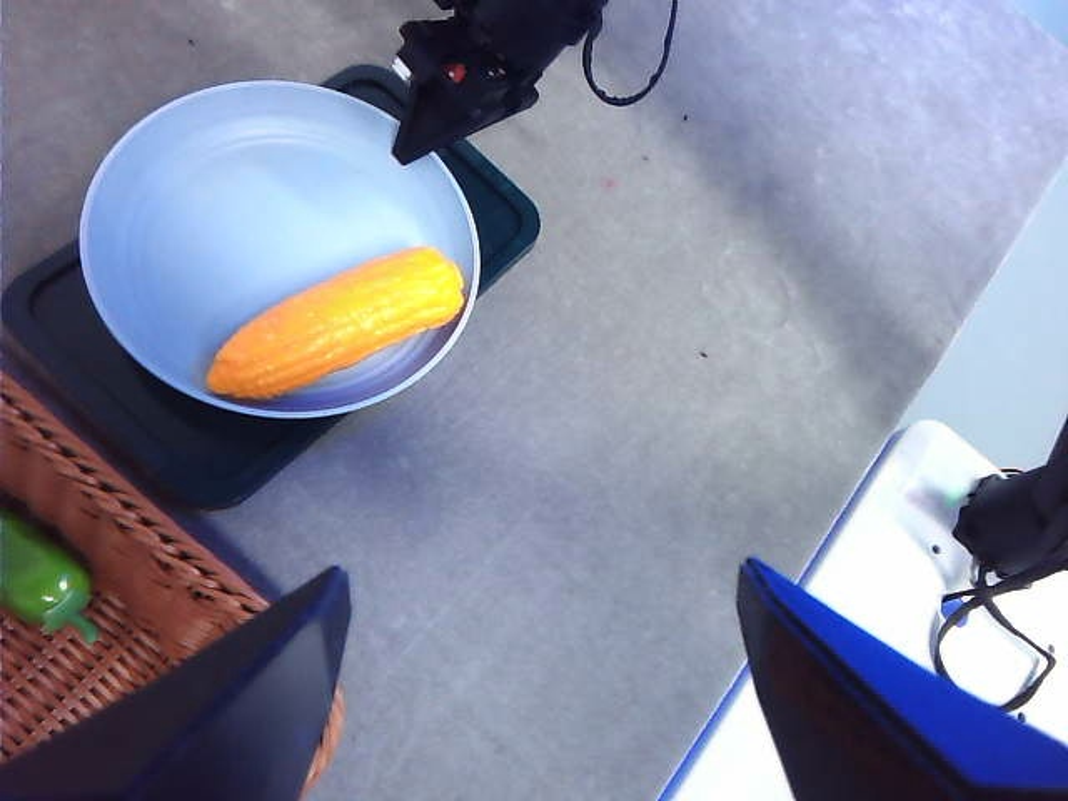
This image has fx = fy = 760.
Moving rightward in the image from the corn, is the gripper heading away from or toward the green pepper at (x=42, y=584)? away from
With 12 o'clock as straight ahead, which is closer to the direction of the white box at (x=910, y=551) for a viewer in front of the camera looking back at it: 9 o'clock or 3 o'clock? 9 o'clock
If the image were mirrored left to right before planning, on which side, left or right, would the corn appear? right
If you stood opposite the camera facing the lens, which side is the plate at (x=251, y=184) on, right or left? right
